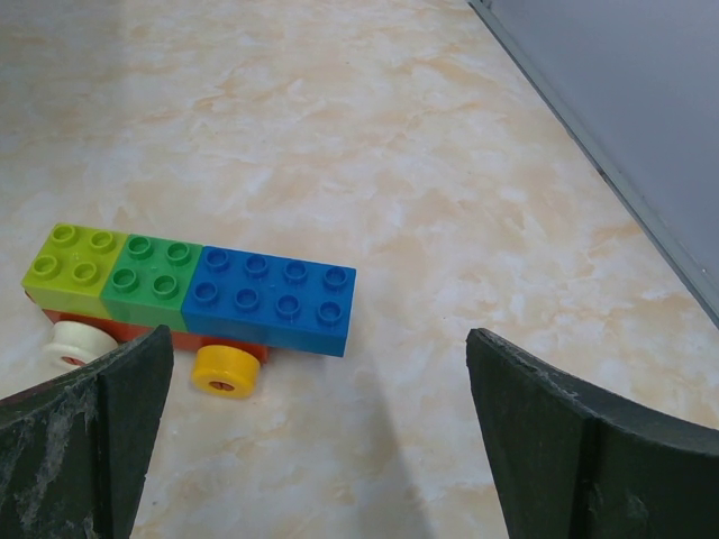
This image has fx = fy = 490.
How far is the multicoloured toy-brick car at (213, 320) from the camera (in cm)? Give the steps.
Real size ≈ 12.7 cm
Edges: (24, 290), (345, 341)
Size in the image = sqrt((345 - 24)^2 + (341 - 290)^2) = 325 px
Distance from the camera = focal length * real size / size in the image = 490 * 12.7 / 325 = 19.1 cm
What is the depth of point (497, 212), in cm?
28.7
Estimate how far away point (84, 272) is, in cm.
19.1
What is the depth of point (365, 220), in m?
0.28
